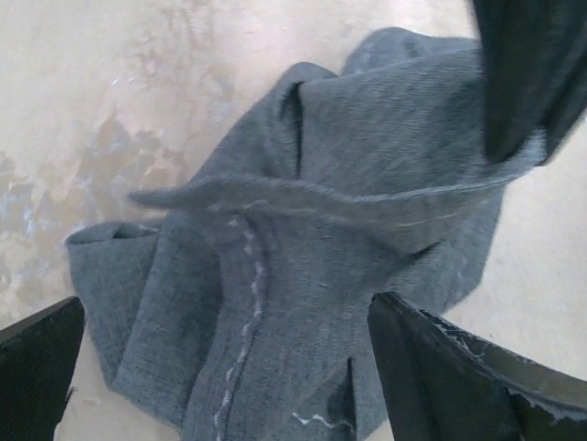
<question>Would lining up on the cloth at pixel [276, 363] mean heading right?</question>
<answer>yes</answer>
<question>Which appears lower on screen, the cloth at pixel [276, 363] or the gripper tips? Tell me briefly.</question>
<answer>In the photo, the cloth at pixel [276, 363] appears lower than the gripper tips.</answer>
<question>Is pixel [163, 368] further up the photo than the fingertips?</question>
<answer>No.</answer>
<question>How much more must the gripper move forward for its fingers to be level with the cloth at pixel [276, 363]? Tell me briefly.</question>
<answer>The cloth at pixel [276, 363]: 2.8 centimeters.</answer>
